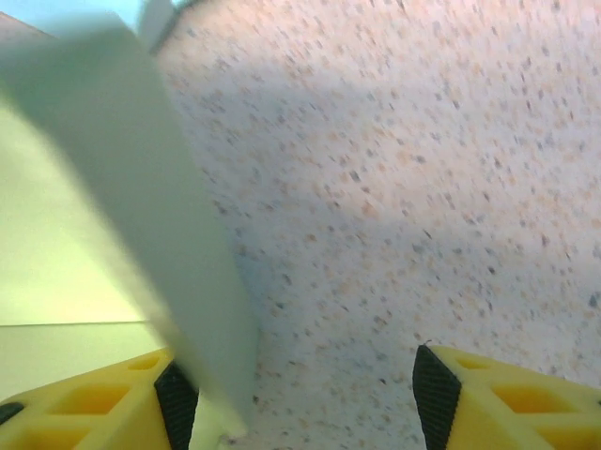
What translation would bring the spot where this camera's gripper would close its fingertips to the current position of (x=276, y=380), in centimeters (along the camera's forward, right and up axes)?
(4.3, -1.1, -2.2)

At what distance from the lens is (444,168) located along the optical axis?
0.152m

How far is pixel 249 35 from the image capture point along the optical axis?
18.8 cm

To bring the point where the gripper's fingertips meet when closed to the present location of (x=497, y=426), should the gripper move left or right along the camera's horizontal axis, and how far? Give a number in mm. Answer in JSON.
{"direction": "right", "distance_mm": 29}

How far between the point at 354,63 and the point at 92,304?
15.7cm

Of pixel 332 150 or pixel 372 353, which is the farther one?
pixel 332 150

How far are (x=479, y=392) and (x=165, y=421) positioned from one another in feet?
0.200

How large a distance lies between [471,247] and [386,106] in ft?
0.236

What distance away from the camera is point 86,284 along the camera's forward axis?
0.462 feet

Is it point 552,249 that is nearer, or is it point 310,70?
point 552,249

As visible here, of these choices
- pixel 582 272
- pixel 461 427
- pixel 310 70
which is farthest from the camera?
pixel 310 70

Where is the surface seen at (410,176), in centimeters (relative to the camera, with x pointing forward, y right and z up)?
(15.3, 4.5, 2.2)

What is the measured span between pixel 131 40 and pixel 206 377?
0.076m

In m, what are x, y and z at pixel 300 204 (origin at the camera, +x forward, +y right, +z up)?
(0.156, 0.000, 0.010)

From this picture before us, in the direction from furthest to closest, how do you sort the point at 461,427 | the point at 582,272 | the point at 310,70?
the point at 310,70, the point at 582,272, the point at 461,427

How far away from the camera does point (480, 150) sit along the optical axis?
0.152 m

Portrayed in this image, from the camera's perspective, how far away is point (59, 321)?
0.501 ft

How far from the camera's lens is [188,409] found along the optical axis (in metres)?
0.086

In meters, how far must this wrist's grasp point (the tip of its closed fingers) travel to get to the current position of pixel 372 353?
0.049

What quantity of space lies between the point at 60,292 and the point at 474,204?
0.168 metres

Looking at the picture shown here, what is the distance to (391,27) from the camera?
177 mm

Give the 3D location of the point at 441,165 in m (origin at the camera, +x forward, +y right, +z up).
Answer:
(0.152, 0.058, 0.026)

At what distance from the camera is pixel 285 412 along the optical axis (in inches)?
5.21

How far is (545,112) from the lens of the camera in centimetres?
15.3

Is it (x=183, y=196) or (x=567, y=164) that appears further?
(x=567, y=164)

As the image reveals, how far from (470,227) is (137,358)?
12.3cm

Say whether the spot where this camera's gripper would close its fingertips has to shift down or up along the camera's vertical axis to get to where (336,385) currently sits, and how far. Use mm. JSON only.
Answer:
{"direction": "down", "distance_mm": 22}
